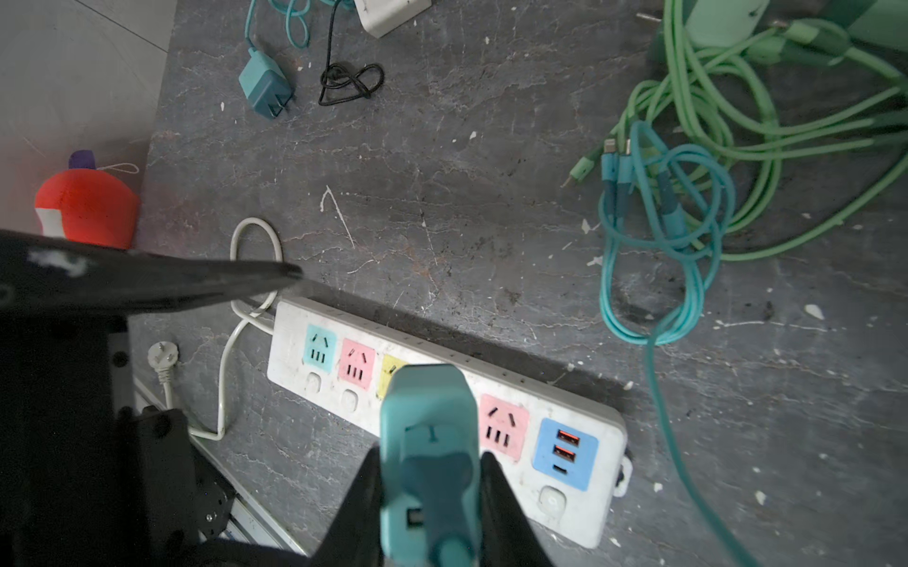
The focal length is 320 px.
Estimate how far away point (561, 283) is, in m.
0.230
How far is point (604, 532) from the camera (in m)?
0.219
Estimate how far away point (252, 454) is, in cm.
36.7
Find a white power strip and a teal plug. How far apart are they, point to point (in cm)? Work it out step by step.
White power strip: at (556, 438), depth: about 20.4 cm
Teal plug: at (263, 81), depth: about 32.1 cm
Offset in the image plane: about 38.0 cm
Depth offset = 32.1 - 20.4 = 11.7 cm
Distance = sqrt(offset in the image plane^2 + depth offset^2) = sqrt(38.0^2 + 11.7^2) = 39.8 cm
